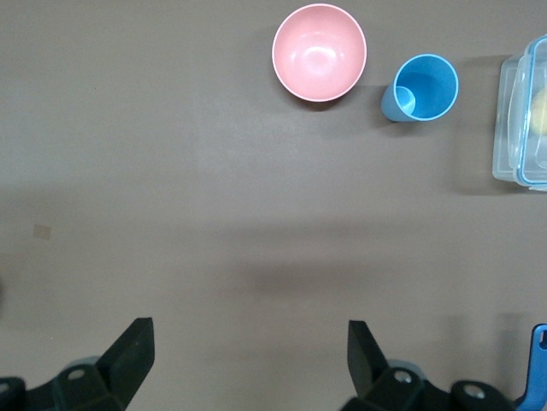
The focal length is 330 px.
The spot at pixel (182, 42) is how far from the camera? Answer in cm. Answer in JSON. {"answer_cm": 52.5}
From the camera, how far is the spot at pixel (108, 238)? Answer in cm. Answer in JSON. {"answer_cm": 56.5}
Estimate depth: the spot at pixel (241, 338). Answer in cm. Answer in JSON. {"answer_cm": 57.9}
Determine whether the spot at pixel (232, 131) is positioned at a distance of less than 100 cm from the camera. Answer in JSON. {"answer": true}
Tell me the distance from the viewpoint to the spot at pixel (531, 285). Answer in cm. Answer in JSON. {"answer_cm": 55.5}
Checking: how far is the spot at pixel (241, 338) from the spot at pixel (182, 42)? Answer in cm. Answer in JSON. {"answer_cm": 50.5}
